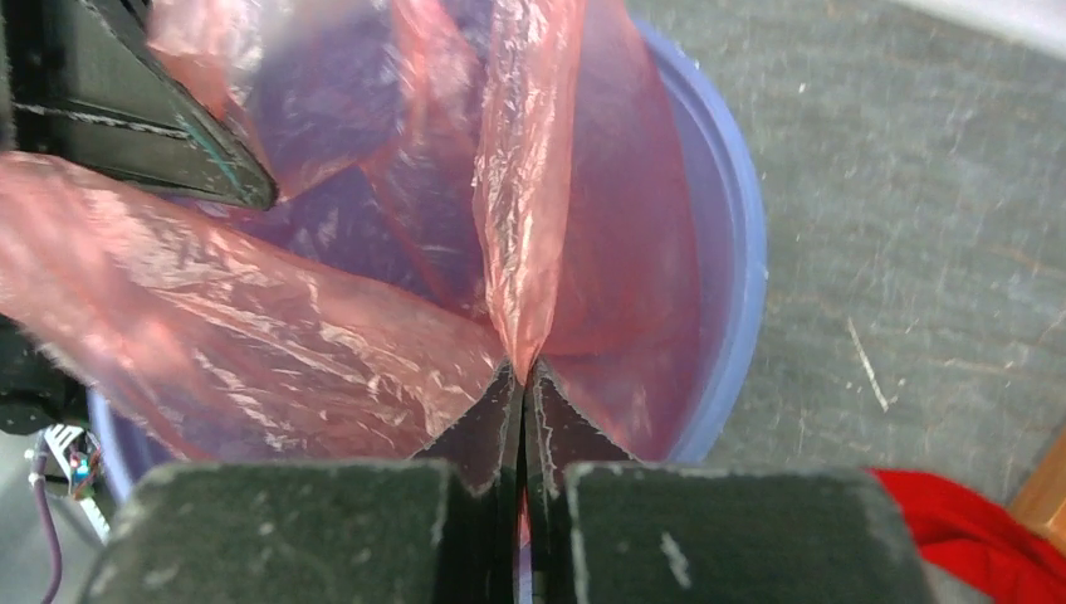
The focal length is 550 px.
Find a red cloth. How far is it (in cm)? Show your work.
Pixel: (971, 540)
Edge pixels: (948, 570), (990, 501)
Size in pixels = sqrt((990 - 948)**2 + (570 - 501)**2) = 81 px
True size ~ 5.1 cm
Distance from the camera = focal length * true size / size in pixels = 550 * 5.1 / 81 = 34.6 cm
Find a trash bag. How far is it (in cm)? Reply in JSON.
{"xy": [301, 330], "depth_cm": 20.6}
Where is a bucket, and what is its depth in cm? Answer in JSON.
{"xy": [719, 170], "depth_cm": 17.7}
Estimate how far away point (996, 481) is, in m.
0.351
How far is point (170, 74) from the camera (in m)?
0.190
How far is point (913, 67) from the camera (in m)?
0.463
